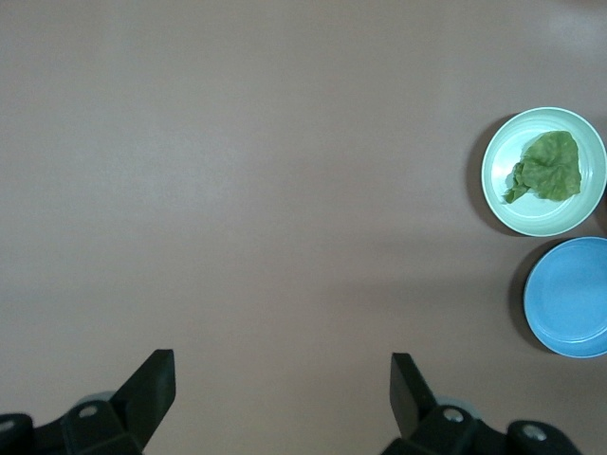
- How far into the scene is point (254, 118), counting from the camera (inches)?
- 22.4 in.
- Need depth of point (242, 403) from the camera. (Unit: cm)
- 60.5 cm.
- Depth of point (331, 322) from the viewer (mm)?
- 598 mm.
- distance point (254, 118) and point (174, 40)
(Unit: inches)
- 6.6 in.
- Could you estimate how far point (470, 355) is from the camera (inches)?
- 24.0 in.
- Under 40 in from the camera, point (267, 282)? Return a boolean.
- True
